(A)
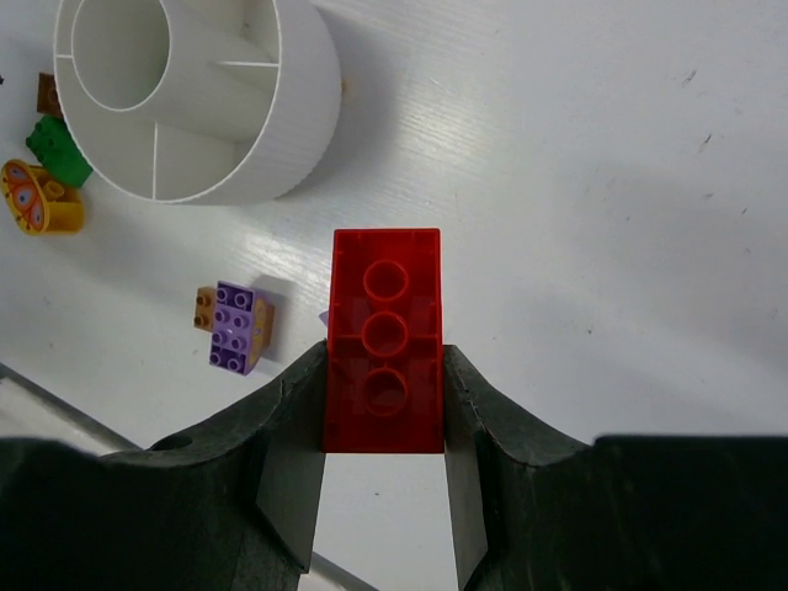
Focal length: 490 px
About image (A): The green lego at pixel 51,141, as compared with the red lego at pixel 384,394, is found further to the left in the image.
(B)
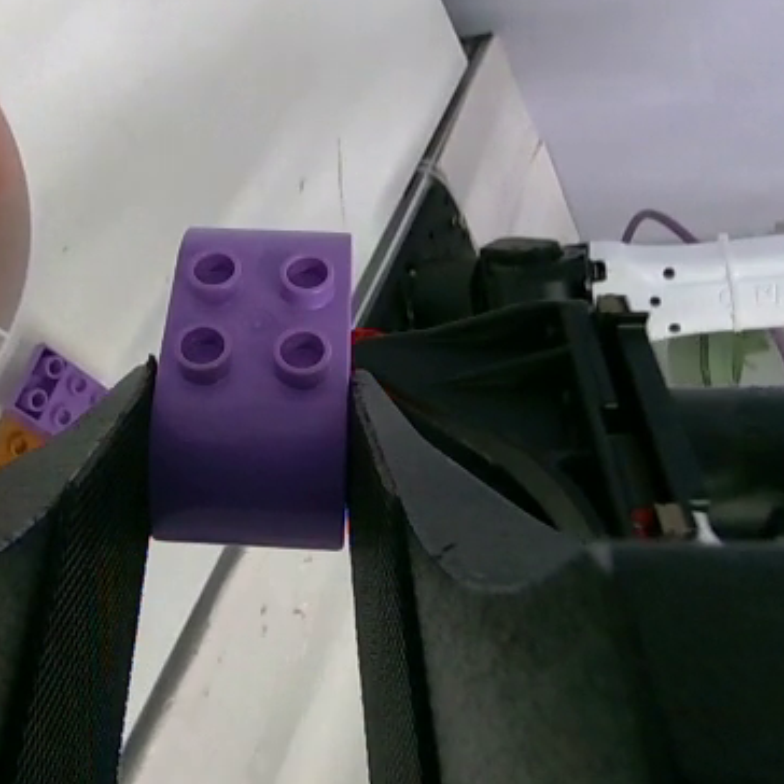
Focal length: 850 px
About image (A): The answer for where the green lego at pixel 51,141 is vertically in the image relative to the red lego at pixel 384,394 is up.
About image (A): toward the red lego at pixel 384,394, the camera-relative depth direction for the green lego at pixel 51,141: closer
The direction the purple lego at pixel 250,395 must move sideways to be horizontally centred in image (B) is right.
